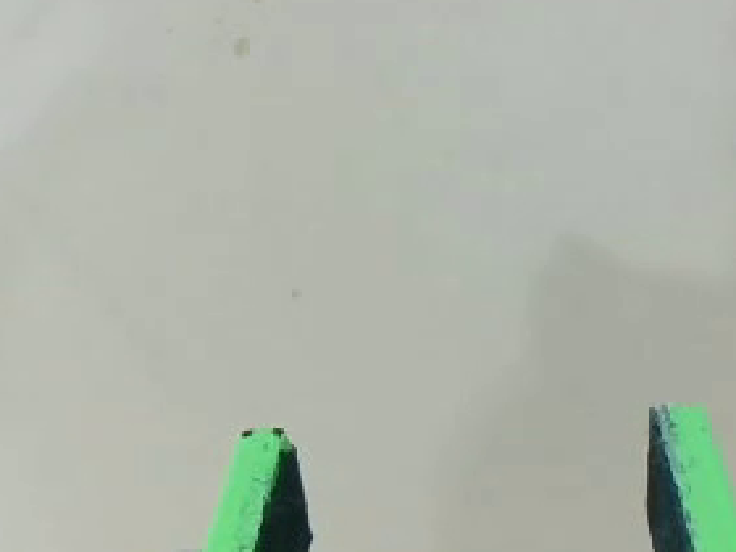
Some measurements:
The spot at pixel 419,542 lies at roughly 14 inches from the camera.
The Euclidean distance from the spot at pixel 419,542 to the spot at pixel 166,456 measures 4 inches.
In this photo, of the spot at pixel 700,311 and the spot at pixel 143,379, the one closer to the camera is the spot at pixel 700,311.
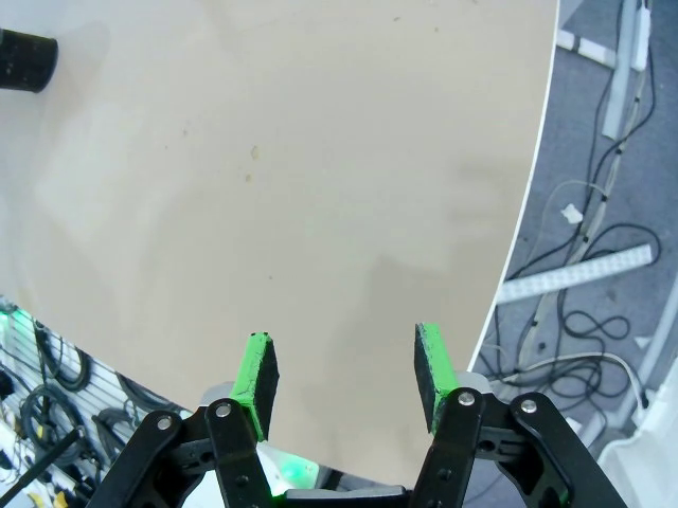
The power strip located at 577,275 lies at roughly 42 inches from the camera.
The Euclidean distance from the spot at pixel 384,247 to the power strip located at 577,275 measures 42 inches.
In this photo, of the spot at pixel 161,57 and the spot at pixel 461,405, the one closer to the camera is the spot at pixel 461,405.
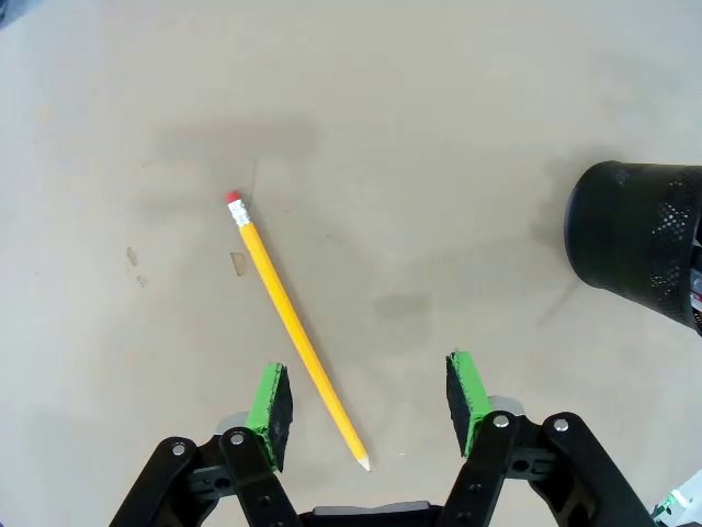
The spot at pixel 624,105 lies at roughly 8 inches from the camera.
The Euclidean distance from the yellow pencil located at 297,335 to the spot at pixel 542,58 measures 8 inches.
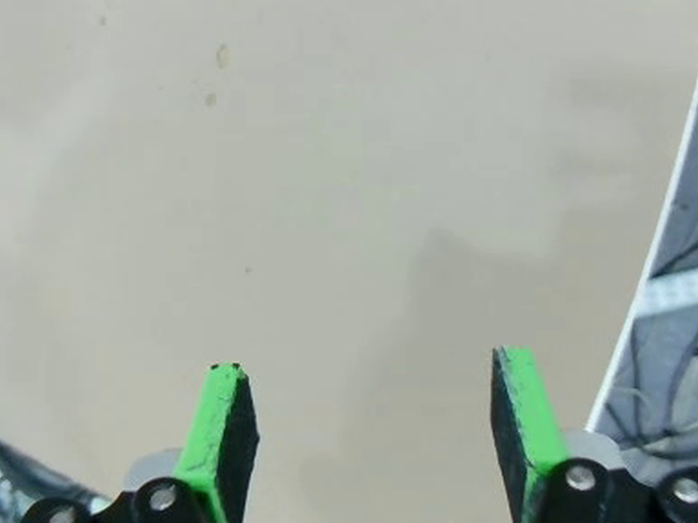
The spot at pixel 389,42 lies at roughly 12 inches from the camera.
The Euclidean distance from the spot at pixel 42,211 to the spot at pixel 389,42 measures 9 inches.
